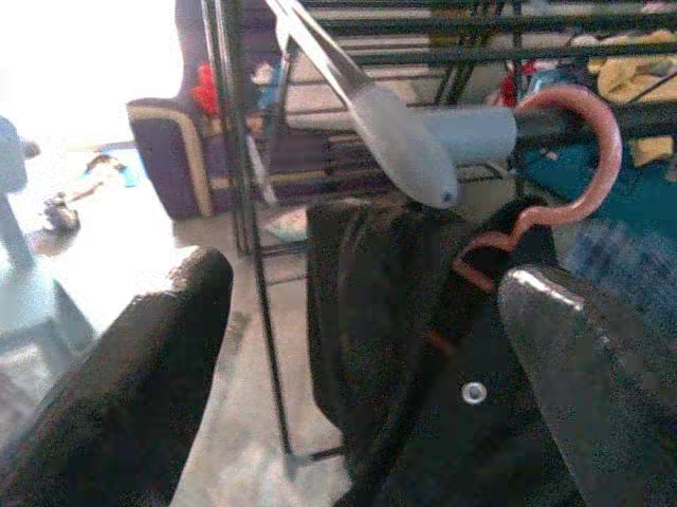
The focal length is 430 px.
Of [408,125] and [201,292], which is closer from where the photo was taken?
[201,292]

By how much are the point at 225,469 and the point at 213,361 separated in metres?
0.874

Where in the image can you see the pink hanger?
[608, 147]

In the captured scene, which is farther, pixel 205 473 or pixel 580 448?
pixel 205 473

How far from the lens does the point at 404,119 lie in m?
0.170

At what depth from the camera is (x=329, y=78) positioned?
0.237 m

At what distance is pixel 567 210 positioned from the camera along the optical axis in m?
0.204

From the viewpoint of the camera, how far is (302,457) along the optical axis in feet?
2.720

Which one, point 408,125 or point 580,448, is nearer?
point 580,448

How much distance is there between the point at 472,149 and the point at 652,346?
12.7cm

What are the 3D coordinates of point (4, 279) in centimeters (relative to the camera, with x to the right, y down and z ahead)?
(-73.7, 6.1, 93.5)

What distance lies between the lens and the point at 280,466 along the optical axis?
837 mm

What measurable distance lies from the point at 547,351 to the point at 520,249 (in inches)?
6.16

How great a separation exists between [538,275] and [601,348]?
0.024 meters

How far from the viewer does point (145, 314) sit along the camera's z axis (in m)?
0.069

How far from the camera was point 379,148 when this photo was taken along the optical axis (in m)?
0.177

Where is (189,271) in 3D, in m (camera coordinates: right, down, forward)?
(-0.029, 0.004, 0.081)

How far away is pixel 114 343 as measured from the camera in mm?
64
